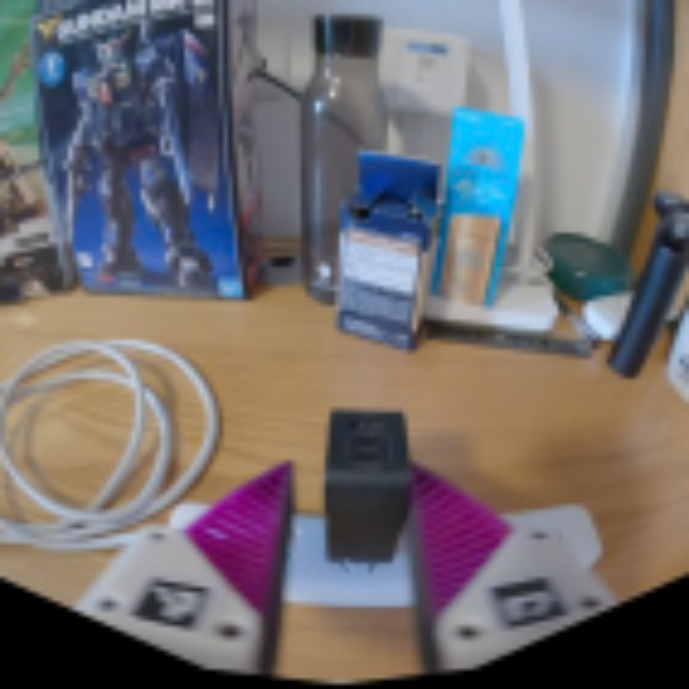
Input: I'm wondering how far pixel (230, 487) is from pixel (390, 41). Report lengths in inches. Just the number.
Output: 16.1
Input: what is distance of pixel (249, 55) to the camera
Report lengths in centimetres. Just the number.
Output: 28.7
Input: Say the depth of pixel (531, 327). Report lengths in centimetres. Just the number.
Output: 35.5
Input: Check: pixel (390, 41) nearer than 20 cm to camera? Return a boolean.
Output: False
